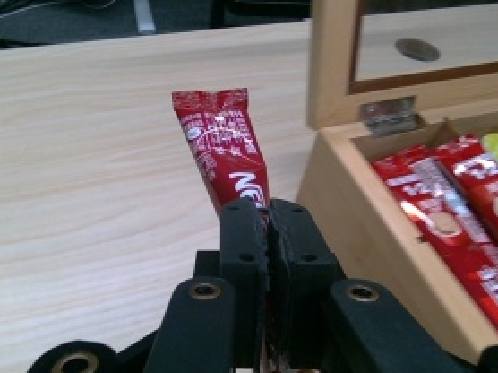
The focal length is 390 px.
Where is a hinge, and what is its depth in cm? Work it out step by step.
Pixel: (389, 117)
Endpoints: (386, 100), (392, 133)
Span in pixels = √((392 − 386)² + (133 − 100)²) = 34 px
Actual span ≈ 2.0 cm
Depth = focal length × actual span ÷ span in pixels = 390 × 2.0 ÷ 34 = 22.9 cm
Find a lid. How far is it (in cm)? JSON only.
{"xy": [491, 61], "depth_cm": 23.9}
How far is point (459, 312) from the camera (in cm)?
14.8
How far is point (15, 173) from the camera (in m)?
0.274
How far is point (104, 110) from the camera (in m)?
0.324
